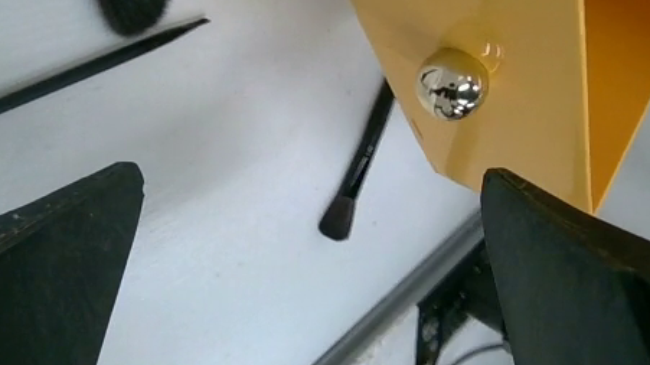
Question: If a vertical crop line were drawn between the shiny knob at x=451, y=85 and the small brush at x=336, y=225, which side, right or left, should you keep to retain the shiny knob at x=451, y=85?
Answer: Right

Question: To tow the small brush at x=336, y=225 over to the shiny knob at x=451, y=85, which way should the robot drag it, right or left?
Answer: Right

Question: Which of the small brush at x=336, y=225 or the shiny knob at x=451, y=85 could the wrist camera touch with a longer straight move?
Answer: The small brush

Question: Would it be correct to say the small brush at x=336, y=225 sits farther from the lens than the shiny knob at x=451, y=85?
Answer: Yes

